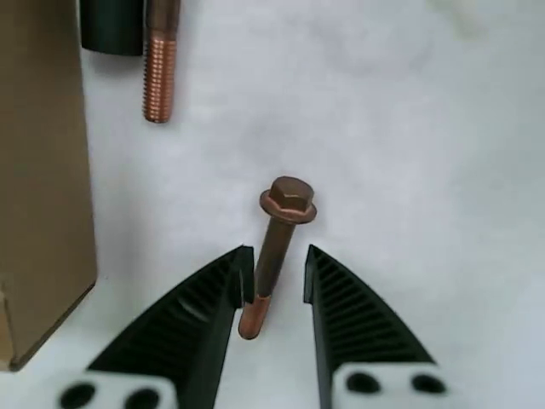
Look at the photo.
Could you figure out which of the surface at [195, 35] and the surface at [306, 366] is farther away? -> the surface at [306, 366]
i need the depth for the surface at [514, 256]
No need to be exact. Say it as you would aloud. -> fifteen centimetres
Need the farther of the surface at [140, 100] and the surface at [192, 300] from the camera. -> the surface at [140, 100]
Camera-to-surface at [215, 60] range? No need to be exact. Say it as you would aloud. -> thirteen centimetres
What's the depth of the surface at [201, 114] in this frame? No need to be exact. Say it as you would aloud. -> fourteen centimetres
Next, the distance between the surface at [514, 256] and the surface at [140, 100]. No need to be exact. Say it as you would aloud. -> fifteen centimetres
